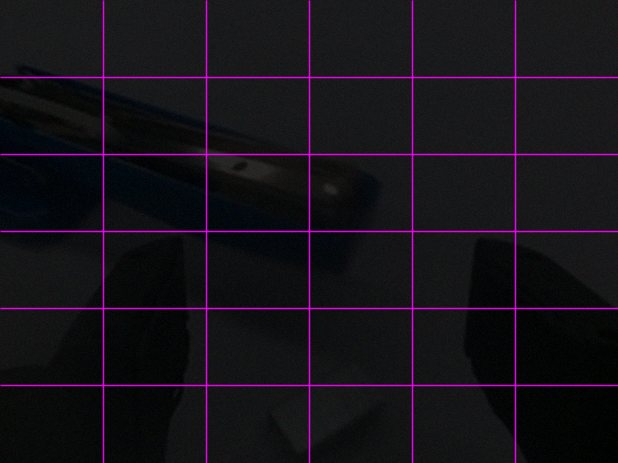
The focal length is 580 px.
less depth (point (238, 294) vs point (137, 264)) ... point (137, 264)
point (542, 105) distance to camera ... 22.2 cm
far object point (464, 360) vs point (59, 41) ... point (59, 41)
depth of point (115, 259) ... 16.0 cm
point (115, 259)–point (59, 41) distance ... 12.1 cm
